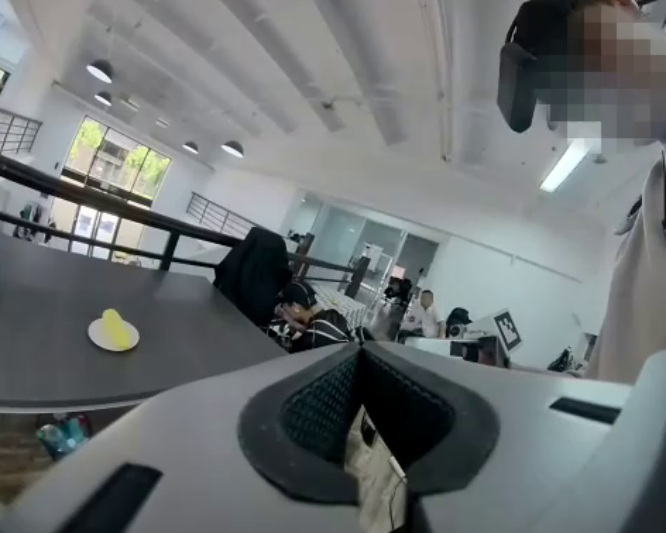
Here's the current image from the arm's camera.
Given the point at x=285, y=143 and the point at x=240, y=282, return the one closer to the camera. the point at x=240, y=282
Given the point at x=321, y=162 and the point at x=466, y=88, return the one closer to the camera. the point at x=466, y=88
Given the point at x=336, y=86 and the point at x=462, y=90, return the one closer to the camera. the point at x=462, y=90
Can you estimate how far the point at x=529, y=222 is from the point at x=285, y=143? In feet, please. 18 feet
